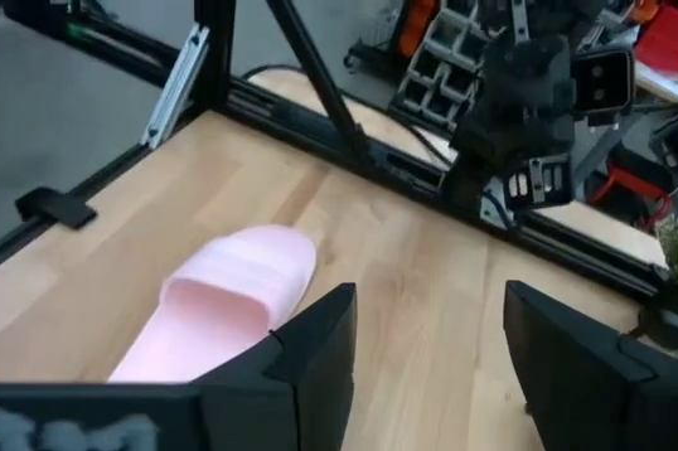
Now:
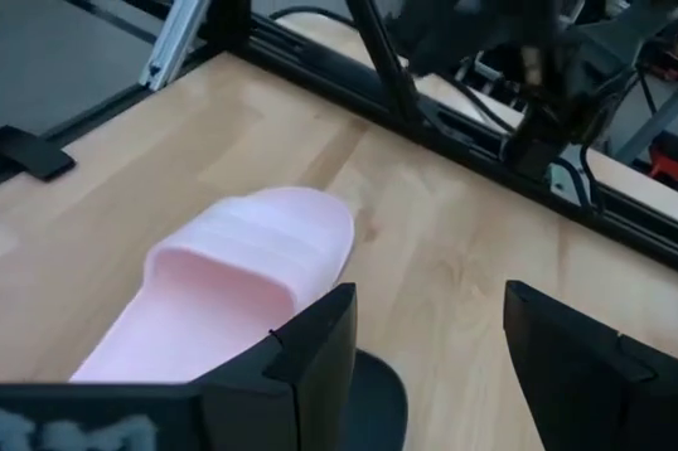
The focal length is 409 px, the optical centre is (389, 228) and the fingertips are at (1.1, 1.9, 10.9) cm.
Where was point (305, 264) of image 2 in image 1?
[278, 286]
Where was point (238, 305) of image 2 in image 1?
[229, 319]
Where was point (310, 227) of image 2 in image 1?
[281, 258]
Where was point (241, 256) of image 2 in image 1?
[231, 283]
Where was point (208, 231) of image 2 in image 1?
[206, 263]
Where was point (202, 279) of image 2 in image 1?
[202, 300]
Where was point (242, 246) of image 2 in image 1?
[231, 275]
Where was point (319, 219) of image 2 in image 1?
[289, 250]
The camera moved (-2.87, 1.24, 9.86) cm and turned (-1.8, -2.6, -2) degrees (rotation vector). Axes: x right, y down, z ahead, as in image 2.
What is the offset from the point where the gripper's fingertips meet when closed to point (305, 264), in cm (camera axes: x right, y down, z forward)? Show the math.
In image 1: (278, 286)
Lens distortion: small
Corrected for the turn = (278, 286) rotated by (1.8, 2.6, 2) degrees = (296, 269)
Parallax in x = 296 - 305 = -9 px, too small to triangulate
Estimated depth ~ 24.2 cm
Right of the camera = (x - centre x) * depth / focal length = (305 - 389) * 24.2 / 409 = -5.0 cm
Down from the camera = (y - centre y) * depth / focal length = (264 - 228) * 24.2 / 409 = 2.1 cm
From the fingertips = (right, down, depth) - fingertips = (-5.0, 2.1, 24.2) - (1.1, 1.9, 10.9) = (-6.1, 0.2, 13.3) cm
Would the fingertips close on that exact spot? no
